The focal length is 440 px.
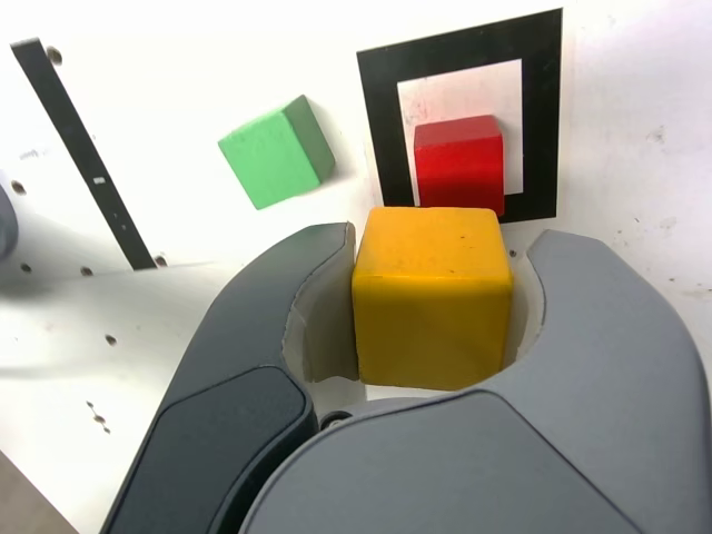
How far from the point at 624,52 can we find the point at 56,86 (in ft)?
1.002

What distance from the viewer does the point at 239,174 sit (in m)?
0.220

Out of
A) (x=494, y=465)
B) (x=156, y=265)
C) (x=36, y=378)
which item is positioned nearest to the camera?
(x=494, y=465)

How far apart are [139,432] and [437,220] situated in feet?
1.369

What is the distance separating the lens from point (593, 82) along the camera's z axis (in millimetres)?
212

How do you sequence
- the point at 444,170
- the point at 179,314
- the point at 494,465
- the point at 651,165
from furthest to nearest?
the point at 179,314 → the point at 651,165 → the point at 444,170 → the point at 494,465

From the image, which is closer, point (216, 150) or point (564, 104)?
point (564, 104)

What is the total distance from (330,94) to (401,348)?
16.6 centimetres

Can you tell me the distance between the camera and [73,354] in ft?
1.230

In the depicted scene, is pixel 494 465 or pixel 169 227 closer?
pixel 494 465

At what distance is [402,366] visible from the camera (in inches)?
4.60

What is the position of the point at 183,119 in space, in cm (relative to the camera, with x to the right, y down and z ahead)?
(-9.8, -8.6, 25.0)

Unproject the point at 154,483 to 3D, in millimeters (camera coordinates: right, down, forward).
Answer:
(-28, 30, 60)

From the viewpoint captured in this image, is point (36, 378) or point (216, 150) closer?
point (216, 150)

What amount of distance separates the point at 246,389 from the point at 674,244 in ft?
0.894

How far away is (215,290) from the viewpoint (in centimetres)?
31.5

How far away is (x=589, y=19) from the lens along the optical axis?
19.9cm

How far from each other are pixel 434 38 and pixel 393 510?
0.217 meters

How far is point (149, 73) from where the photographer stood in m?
0.239

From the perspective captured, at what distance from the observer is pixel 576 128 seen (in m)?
0.224

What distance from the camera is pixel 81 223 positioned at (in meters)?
0.300

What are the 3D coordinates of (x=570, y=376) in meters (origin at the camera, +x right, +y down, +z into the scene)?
(0.032, 0.016, 0.064)

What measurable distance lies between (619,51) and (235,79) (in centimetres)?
19.3
